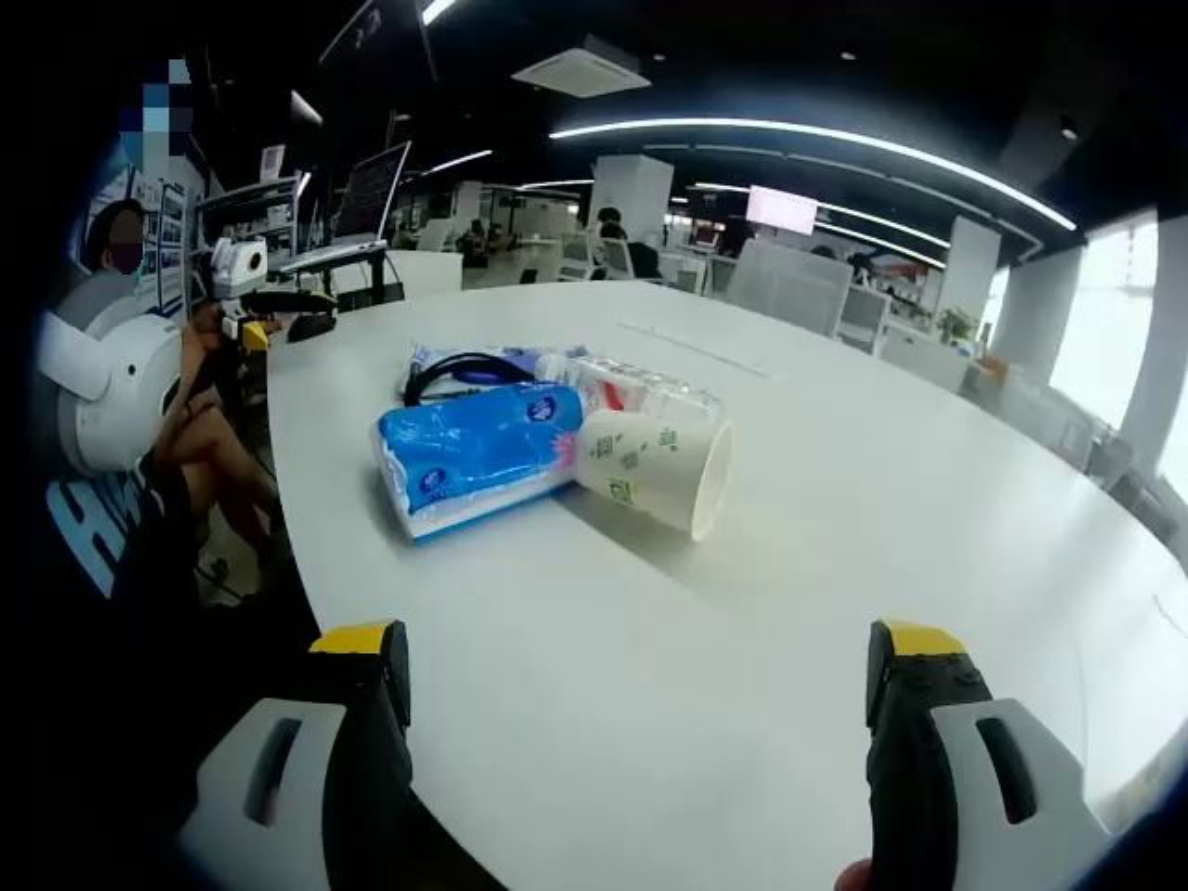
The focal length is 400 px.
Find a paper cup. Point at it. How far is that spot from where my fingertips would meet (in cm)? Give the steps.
Where the fingertips would meet: at (667, 613), depth ≈ 12.8 cm
Paper cup: at (654, 470), depth ≈ 21.0 cm
Forward = object depth − fingertip depth = 21.0 − 12.8 = 8.2 cm
Right of the fingertips ≈ -0.1 cm
Down from the fingertips ≈ -4.5 cm
Distance = √(forward² + right² + down²) = √(8.2² + (-0.1)² + (-4.5)²) = 9.4 cm
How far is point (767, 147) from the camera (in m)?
3.670
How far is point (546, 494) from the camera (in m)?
0.259
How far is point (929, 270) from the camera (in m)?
3.817
